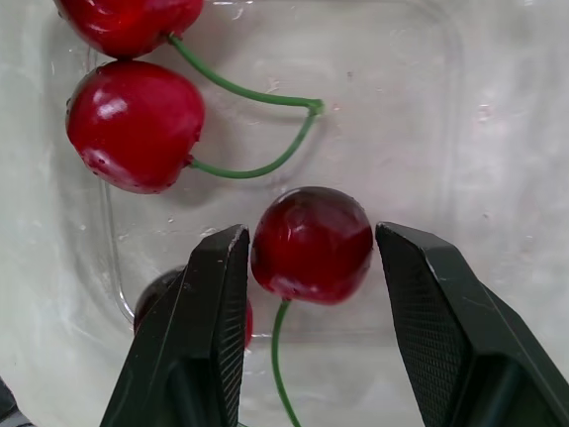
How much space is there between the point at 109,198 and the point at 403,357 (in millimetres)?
94

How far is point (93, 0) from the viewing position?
0.080m

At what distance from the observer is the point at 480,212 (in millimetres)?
116

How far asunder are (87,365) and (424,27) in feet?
0.497

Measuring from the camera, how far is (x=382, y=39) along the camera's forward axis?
4.11 inches

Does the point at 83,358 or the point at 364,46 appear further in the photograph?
the point at 83,358

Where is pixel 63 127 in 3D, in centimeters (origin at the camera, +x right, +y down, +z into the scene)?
(-6.5, -2.5, 11.2)

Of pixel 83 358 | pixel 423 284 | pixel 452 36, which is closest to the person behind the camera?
pixel 423 284

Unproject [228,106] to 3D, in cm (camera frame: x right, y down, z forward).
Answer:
(-1.6, -3.0, 10.9)

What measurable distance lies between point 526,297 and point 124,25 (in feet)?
0.447

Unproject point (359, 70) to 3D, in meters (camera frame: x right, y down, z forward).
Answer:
(0.021, -0.040, 0.107)

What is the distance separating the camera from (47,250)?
122mm

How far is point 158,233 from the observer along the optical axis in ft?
0.392

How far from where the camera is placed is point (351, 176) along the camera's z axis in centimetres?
11.2

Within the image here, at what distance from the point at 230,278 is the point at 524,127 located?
0.304 feet

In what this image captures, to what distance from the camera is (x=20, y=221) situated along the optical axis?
0.118m

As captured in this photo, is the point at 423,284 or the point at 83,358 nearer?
the point at 423,284

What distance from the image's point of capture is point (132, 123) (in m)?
0.091

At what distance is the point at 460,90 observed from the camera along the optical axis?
10.8cm

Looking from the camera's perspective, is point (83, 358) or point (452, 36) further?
point (83, 358)

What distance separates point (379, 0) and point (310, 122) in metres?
0.036

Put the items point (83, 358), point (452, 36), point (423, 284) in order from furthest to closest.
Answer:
point (83, 358), point (452, 36), point (423, 284)

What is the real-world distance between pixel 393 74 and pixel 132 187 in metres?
0.077
